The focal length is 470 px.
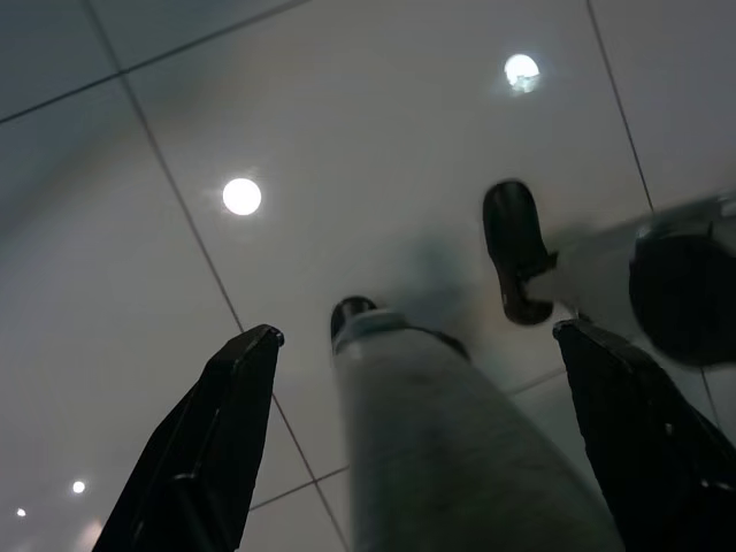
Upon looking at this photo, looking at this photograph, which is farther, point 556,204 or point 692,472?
point 556,204

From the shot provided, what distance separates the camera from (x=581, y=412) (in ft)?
0.34

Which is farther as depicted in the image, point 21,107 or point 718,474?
point 21,107

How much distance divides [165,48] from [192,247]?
24.1cm

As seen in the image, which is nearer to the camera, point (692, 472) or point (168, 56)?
point (692, 472)

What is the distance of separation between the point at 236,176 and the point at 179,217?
0.284ft

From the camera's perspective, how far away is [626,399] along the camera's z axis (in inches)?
3.26

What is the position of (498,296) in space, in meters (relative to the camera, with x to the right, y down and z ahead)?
(0.173, 0.032, 0.640)

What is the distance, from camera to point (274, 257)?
60.0 cm

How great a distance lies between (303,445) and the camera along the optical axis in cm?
63.6

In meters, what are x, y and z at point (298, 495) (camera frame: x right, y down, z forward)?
(-0.103, 0.309, 0.645)

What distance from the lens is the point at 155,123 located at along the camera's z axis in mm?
569

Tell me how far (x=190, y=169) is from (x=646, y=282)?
50.7cm

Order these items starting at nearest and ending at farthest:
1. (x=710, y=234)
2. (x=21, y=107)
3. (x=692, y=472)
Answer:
(x=692, y=472) → (x=710, y=234) → (x=21, y=107)

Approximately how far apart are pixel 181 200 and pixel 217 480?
1.838 feet

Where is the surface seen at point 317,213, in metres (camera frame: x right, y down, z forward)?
(-0.070, -0.077, 0.598)

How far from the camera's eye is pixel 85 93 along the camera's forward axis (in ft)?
1.83

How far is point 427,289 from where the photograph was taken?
62.5 cm

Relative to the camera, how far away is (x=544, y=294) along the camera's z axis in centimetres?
53.8

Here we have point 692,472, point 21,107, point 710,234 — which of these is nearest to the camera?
point 692,472

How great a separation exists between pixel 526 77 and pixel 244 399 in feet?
2.03

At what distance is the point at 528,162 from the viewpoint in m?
0.61

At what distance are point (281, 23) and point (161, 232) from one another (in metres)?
0.30
